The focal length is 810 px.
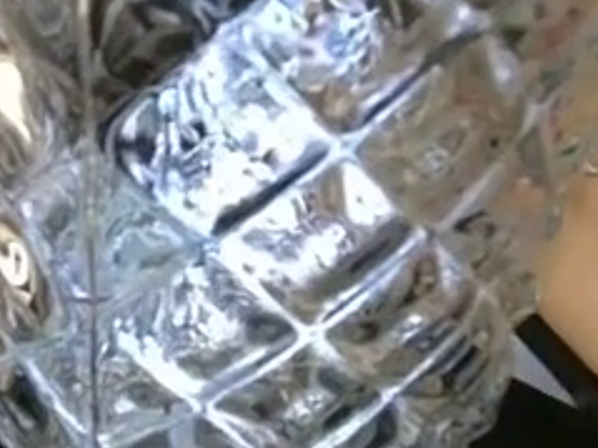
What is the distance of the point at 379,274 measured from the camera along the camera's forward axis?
2.78 inches

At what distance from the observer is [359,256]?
69mm

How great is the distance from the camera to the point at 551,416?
0.287ft

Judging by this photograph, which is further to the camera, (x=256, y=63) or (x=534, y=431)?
(x=534, y=431)

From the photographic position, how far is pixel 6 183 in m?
0.063

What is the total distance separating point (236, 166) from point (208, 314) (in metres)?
0.013

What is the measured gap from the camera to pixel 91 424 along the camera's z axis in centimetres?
7.2

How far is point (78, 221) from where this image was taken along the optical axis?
0.208 ft

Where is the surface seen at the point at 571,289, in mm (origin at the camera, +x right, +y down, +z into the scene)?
(223, 55, 754)

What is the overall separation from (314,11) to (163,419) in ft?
0.123

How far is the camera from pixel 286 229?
66mm

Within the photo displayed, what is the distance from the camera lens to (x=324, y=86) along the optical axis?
62 mm

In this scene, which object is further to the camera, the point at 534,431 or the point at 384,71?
the point at 534,431

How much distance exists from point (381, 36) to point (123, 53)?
0.061ft

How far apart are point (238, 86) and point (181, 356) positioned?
0.024 m

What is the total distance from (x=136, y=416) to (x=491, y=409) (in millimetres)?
36

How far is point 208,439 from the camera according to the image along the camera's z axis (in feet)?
0.243

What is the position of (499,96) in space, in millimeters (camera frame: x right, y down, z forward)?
(15, -10, 67)

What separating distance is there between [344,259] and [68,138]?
0.025 meters

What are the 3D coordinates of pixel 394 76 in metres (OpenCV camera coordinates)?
(0.007, -0.011, 0.063)
